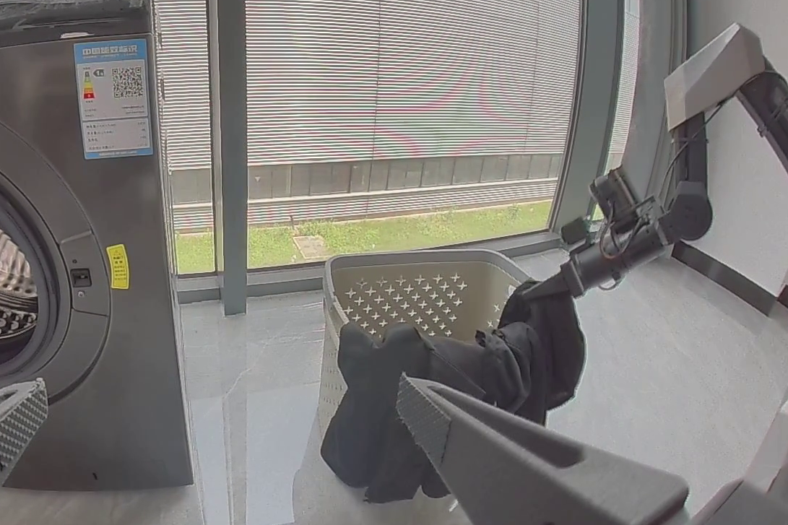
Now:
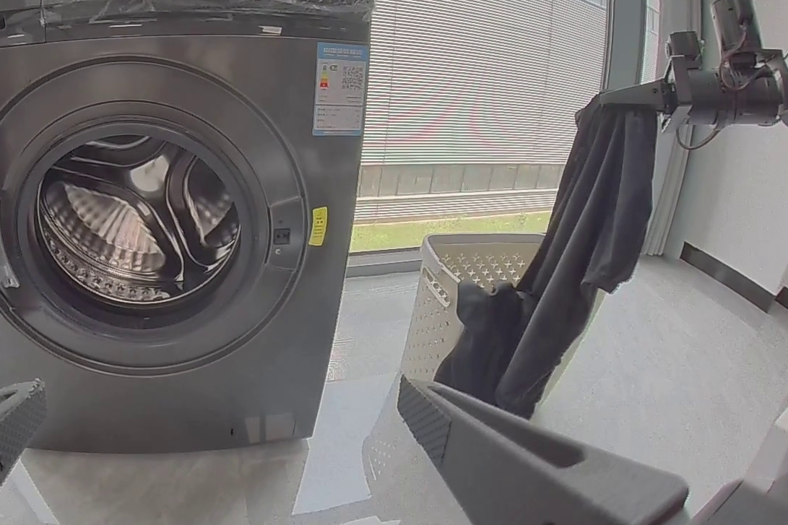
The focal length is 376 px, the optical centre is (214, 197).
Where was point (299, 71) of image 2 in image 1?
[58, 82]
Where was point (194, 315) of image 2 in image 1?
[16, 356]
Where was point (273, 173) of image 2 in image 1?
[54, 206]
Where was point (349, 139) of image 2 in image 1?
[136, 160]
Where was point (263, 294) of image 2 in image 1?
[79, 338]
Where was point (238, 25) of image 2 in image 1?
out of view
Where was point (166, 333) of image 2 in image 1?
out of view
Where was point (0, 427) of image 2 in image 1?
on the gripper
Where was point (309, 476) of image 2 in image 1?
out of view
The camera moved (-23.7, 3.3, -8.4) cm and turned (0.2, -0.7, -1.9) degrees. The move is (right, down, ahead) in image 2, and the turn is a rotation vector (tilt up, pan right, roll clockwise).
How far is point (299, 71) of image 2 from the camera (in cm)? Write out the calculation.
Same point in image 1: (58, 82)
Lens distortion: too large to triangulate
Estimated depth ~ 41.2 cm
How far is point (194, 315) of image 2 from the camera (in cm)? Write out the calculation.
Same point in image 1: (16, 356)
Lens distortion: too large to triangulate
Estimated depth ~ 52.3 cm
